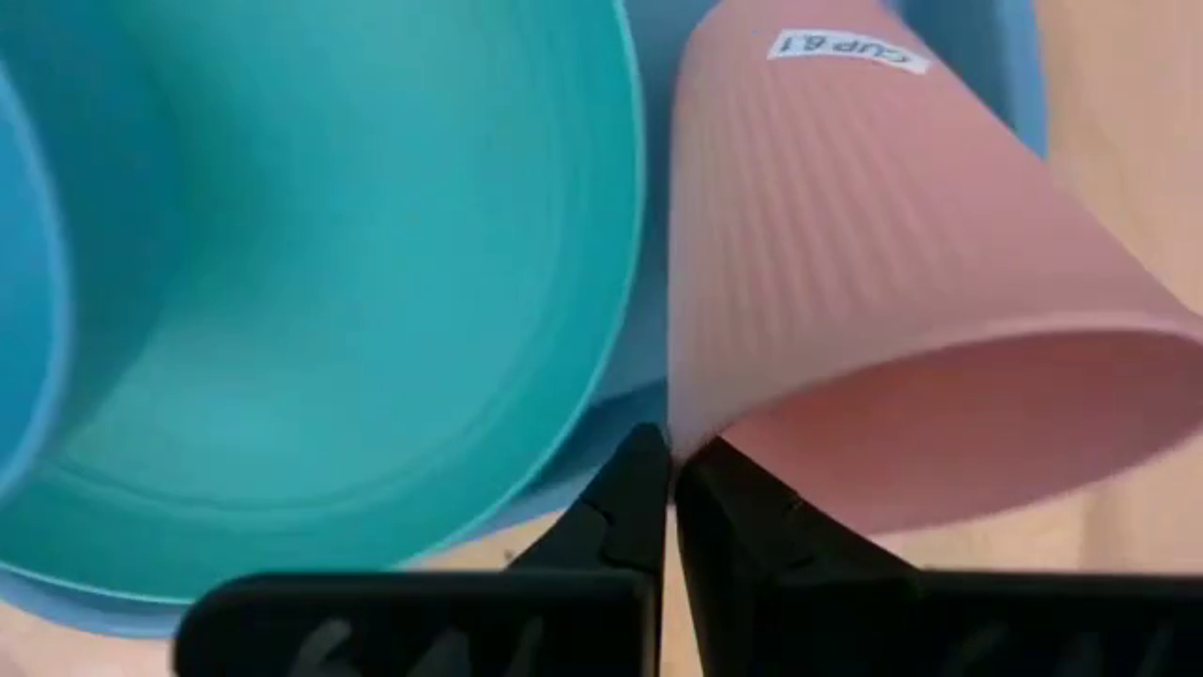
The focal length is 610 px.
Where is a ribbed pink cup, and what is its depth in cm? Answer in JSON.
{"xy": [854, 330], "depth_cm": 7.7}
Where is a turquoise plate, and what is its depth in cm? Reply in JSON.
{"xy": [348, 397], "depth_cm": 19.9}
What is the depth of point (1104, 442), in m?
0.103
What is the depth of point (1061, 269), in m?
0.076
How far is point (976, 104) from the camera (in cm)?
10.9
